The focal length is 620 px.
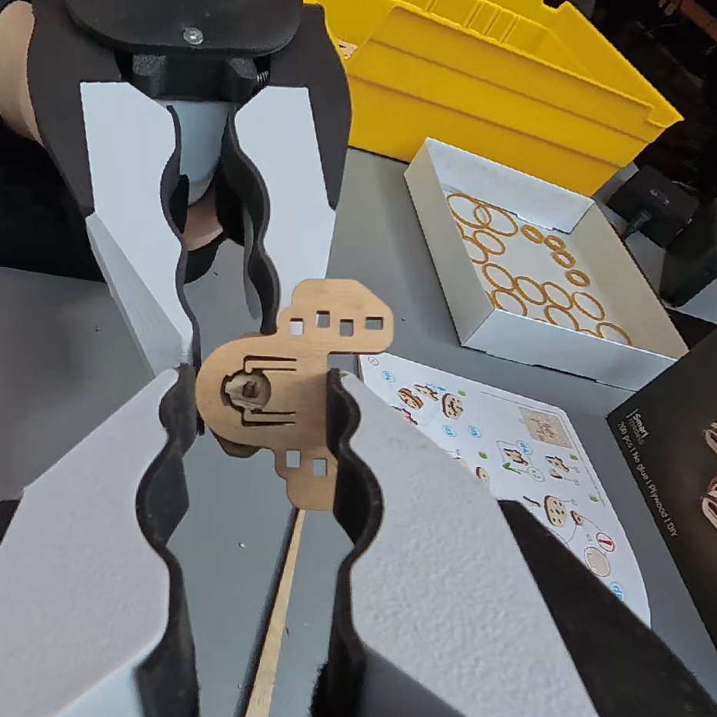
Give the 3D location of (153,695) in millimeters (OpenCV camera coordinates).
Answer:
(-24, 39, 64)

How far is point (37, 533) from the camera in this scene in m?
0.08

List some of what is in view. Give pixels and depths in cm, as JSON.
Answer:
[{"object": "instruction booklet", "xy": [491, 428], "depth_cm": 35.0}, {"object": "flat plate", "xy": [299, 388], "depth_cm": 14.9}]

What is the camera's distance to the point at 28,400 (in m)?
0.23

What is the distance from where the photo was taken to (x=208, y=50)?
0.19 m

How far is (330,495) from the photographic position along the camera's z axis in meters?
0.15

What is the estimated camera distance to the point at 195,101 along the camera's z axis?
0.666 ft

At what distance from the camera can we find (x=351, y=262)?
402 millimetres

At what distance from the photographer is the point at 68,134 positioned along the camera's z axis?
0.546 ft

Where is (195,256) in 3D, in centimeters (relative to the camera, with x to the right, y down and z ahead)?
(-8.5, -4.9, 30.6)

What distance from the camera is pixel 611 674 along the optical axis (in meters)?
0.07
